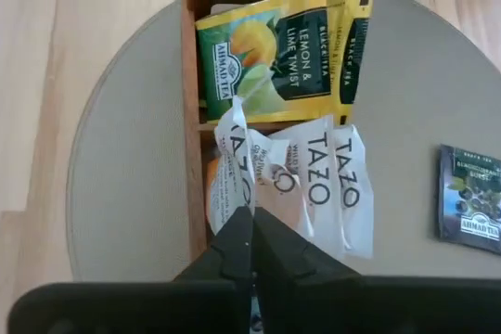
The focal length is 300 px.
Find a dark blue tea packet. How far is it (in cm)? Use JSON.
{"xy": [476, 199], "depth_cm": 23.0}
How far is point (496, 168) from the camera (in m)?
0.24
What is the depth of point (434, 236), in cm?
22.1
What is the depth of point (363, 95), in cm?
24.1
